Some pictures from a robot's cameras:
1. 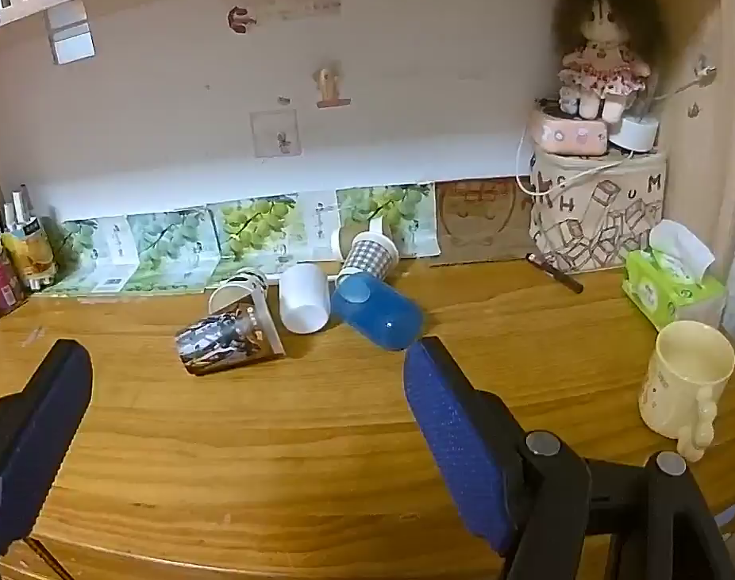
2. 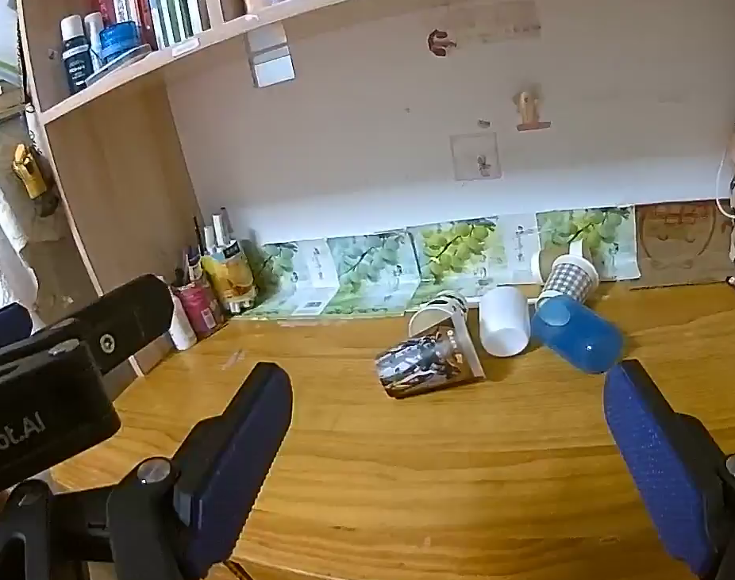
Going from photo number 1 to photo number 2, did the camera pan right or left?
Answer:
Left.
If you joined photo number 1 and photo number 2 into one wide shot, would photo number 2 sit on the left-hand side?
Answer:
Yes.
